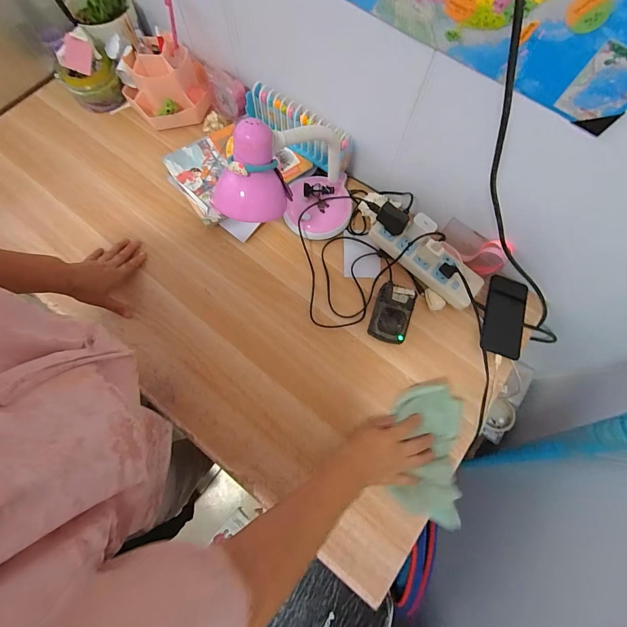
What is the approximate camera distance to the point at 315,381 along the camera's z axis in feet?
1.995

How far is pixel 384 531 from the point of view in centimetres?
54.3

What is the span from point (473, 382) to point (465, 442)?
0.339 ft

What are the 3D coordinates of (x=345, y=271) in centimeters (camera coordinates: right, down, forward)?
(6.4, -8.5, 65.2)

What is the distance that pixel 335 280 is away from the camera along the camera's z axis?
2.143 ft

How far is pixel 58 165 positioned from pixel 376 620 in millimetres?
1095

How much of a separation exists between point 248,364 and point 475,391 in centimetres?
40.9

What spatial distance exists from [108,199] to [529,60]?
0.759 metres

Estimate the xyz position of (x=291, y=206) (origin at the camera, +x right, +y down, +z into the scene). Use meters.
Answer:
(-0.046, -0.224, 0.674)

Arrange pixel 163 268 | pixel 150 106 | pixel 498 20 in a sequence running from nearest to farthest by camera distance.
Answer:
pixel 498 20, pixel 163 268, pixel 150 106

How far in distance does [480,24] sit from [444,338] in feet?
1.542

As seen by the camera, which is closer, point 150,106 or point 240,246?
point 240,246

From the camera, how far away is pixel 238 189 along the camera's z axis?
494 millimetres

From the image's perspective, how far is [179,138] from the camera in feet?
2.425

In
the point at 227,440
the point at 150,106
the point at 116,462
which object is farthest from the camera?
the point at 150,106

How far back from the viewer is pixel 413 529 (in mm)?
545

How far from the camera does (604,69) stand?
314 millimetres

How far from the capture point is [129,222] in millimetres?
679

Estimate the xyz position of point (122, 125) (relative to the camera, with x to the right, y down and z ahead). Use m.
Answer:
(-0.437, -0.432, 0.736)

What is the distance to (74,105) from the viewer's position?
752 mm

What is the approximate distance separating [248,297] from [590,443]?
24.92 inches

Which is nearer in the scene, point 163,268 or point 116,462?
point 116,462

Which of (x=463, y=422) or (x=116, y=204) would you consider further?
(x=116, y=204)
